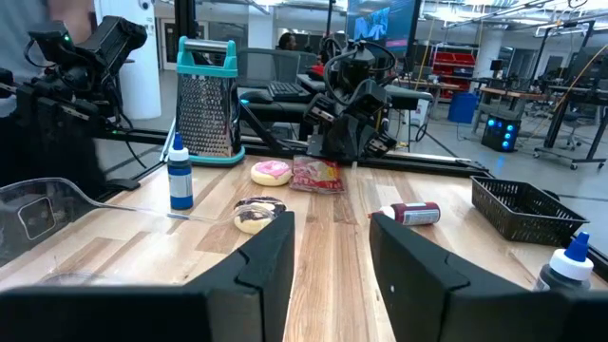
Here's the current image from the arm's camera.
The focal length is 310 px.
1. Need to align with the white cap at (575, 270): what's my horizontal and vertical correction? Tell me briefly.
Needs 224mm to the right and 117mm down to point at the white cap at (575, 270).
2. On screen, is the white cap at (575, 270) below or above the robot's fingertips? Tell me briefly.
The white cap at (575, 270) appears below the robot's fingertips in the shot.
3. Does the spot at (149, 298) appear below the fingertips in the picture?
Yes.
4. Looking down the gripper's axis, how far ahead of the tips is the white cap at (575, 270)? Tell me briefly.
125mm forward.
